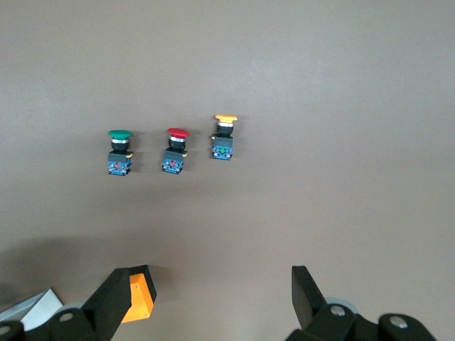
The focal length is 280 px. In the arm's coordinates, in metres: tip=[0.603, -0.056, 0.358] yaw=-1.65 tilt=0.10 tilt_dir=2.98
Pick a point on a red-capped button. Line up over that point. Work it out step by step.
Red-capped button: at (178, 133)
Where the gripper would land: (223, 162)
Gap right in the image ≈ -0.077 m
Gap up in the image ≈ 0.058 m
Image right, in the arm's axes = (cos(yaw), sin(yaw)) = (cos(-1.65), sin(-1.65)) = (-0.079, -0.997)
Image up, in the arm's axes = (-sin(yaw), cos(yaw)) = (0.997, -0.079)
Move = gap right × image right + gap up × image up = -0.077 × (-0.079, -0.997) + 0.058 × (0.997, -0.079) = (0.064, 0.072) m
New position = tip + move = (0.603, -0.056) + (0.064, 0.072) = (0.667, 0.016) m
Length of the move = √(0.064² + 0.072²) = 0.096 m
Lined up to begin with (within 0.02 m)? 0.096 ≥ 0.02, so no
